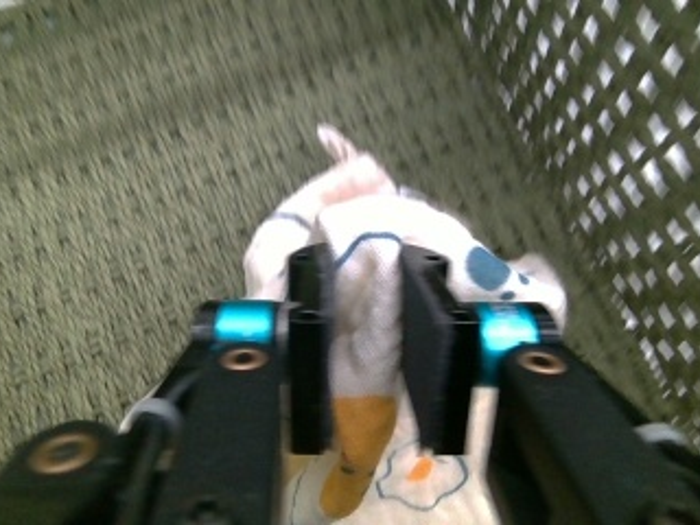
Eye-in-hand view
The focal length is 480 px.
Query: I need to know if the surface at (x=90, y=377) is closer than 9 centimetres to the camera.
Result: no
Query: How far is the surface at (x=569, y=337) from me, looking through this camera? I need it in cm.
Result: 18.2
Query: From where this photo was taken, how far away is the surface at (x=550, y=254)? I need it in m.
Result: 0.189
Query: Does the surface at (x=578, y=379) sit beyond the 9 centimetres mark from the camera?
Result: no
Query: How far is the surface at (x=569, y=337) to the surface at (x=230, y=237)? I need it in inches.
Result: 5.3
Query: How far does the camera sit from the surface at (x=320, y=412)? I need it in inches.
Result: 3.2
